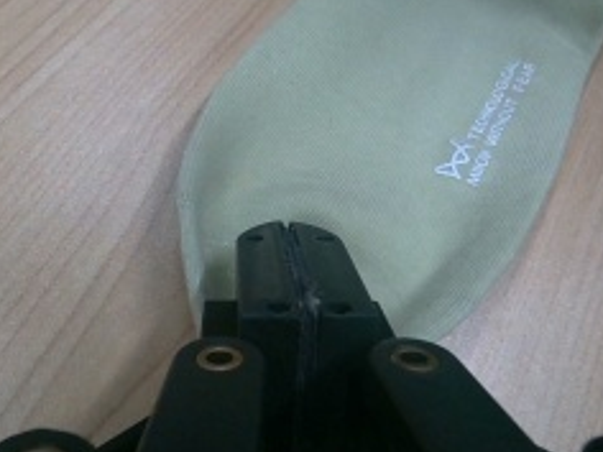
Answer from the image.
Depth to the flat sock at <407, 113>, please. Roughly 0.131 meters.
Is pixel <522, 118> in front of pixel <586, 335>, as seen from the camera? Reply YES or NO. NO
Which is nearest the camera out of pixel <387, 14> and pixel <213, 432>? Pixel <213, 432>.
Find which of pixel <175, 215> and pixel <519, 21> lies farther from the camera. The farther one is pixel <519, 21>.
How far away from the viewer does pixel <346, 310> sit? Looks like 0.079 meters.
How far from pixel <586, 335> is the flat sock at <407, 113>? I get 0.062 meters.
